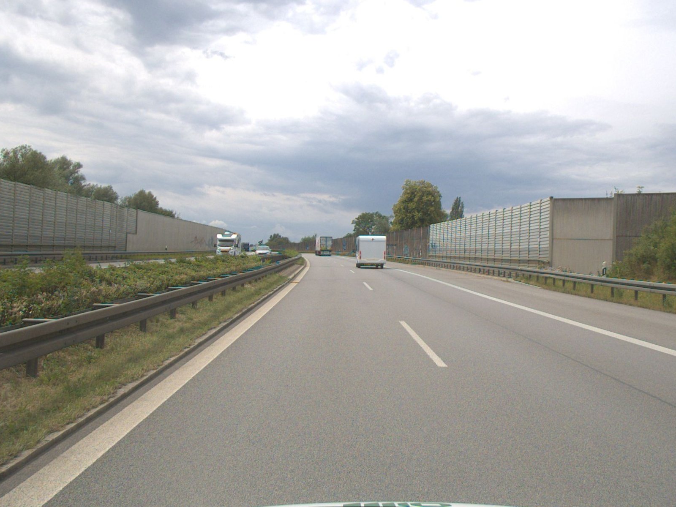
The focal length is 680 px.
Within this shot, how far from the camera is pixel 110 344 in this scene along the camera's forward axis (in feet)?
30.8

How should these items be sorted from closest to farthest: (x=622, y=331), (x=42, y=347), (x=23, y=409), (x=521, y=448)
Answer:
1. (x=521, y=448)
2. (x=23, y=409)
3. (x=42, y=347)
4. (x=622, y=331)

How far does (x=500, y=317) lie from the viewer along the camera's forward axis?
16.4 meters

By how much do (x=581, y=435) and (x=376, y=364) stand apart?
3.98 metres

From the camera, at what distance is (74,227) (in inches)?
1956

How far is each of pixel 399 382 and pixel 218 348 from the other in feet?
12.4

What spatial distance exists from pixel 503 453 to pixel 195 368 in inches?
191

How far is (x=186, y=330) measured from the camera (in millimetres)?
11716

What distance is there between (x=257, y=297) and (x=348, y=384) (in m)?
12.1

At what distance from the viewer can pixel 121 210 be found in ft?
201

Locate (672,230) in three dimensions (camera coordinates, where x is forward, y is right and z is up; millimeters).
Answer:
(28918, 14400, 936)

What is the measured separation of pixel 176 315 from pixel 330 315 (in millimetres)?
4413

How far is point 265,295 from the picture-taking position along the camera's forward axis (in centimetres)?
2200

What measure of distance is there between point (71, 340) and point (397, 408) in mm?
3401

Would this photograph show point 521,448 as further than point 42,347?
No

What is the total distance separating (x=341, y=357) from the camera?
993 centimetres

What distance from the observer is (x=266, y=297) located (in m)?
21.2

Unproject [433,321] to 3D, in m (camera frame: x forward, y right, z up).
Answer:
(15.27, 2.15, -1.47)

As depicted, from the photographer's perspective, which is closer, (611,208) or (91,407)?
(91,407)

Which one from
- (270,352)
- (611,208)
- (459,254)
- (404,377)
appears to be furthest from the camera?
(459,254)

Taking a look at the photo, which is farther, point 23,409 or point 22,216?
point 22,216

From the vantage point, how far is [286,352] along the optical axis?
10542mm

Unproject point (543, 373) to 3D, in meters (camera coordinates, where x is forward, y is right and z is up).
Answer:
(8.75, 2.66, -1.48)
